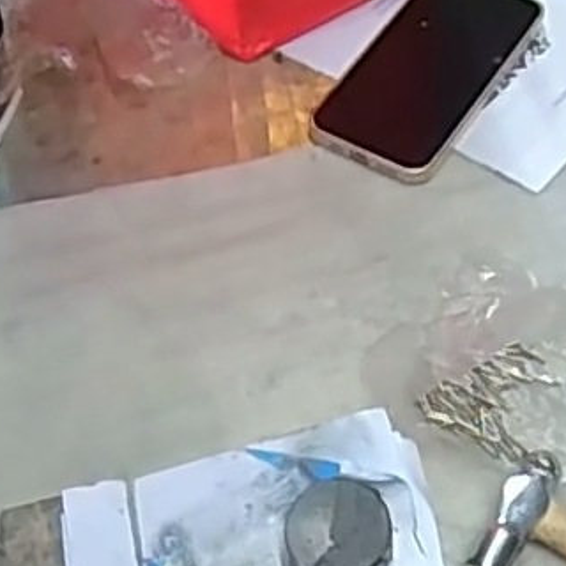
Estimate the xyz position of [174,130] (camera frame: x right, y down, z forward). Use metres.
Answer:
(-0.057, -0.080, 0.556)

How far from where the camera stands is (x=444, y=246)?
0.496m

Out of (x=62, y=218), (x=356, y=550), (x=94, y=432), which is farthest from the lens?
(x=62, y=218)

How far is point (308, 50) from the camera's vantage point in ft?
1.877

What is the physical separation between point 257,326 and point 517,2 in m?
0.246

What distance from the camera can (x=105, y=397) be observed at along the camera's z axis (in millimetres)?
466

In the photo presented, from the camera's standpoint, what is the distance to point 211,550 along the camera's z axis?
1.255 ft

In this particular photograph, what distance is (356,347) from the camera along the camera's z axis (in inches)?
18.55

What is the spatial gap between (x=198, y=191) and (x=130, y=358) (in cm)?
9.6

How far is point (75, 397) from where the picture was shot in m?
0.468

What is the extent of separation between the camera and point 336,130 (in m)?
0.536

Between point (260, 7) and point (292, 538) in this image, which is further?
point (260, 7)

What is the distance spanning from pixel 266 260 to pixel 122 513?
0.152m

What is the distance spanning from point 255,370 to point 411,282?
0.086 meters

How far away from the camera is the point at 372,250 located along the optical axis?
49.9 centimetres

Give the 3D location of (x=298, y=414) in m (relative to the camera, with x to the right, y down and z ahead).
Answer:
(0.007, 0.059, 0.457)

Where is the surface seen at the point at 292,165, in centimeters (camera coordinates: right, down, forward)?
(0.6, -6.0, 53.0)

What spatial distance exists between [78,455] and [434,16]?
0.306m

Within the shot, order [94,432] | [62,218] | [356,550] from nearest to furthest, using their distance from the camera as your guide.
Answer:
[356,550] < [94,432] < [62,218]

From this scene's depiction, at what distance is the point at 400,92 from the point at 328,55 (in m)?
0.050

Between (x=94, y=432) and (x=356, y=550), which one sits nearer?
(x=356, y=550)

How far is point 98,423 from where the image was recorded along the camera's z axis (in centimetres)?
45.9

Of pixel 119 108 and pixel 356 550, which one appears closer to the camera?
pixel 356 550
